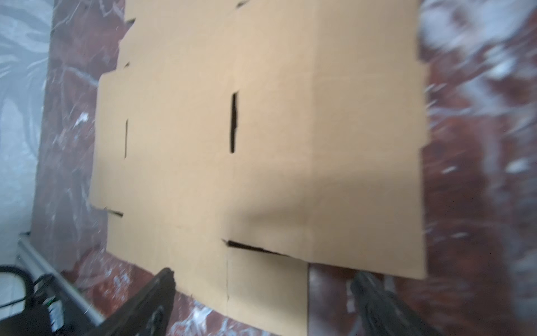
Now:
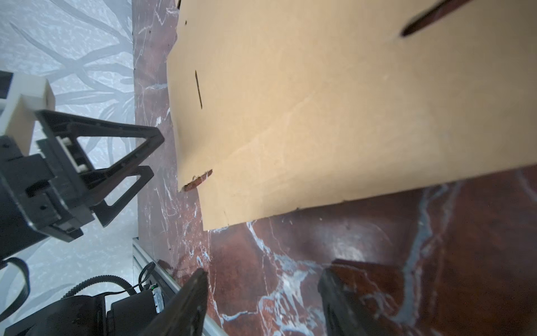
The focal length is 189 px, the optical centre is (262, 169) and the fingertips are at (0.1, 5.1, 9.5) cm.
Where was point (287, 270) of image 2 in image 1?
[198, 305]
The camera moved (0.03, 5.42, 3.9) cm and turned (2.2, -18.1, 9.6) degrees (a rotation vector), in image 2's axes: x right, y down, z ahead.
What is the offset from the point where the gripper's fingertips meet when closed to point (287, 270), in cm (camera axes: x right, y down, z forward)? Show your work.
Match in image 1: (198, 305)
Lens distortion: small, but non-square pixels can throw off triangulation
Depth ≈ 11.6 cm
Right of the camera ≈ 1.5 cm
Down from the camera ≈ 5.8 cm
Offset = (right, down, depth) - fingertips = (1.5, 5.8, 11.6) - (0.1, 5.1, 9.5) = (1.4, 0.7, 2.1) cm
If I closed now, would that point be between the fingertips? no
